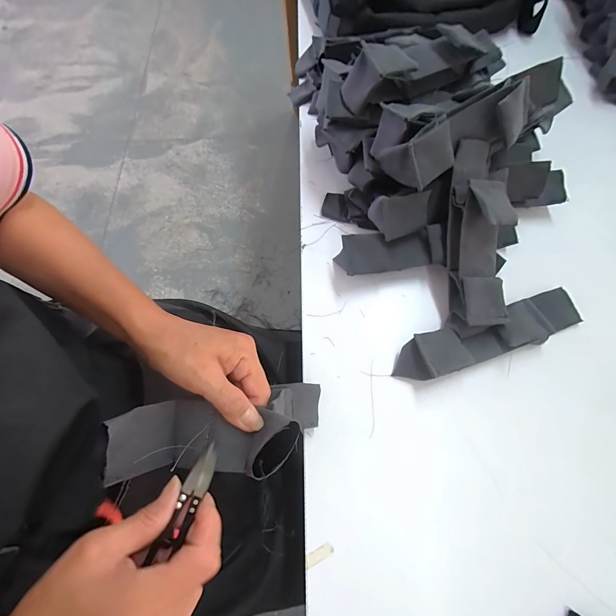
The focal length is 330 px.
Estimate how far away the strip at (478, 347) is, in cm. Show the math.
Endpoints: (393, 368), (574, 305)
True size ≈ 20.5 cm
Apparent size = √((574 − 393)² + (368 − 305)²) = 192 px
Distance = focal length × true size / apparent size = 330 × 20.5 / 192 = 35.2 cm
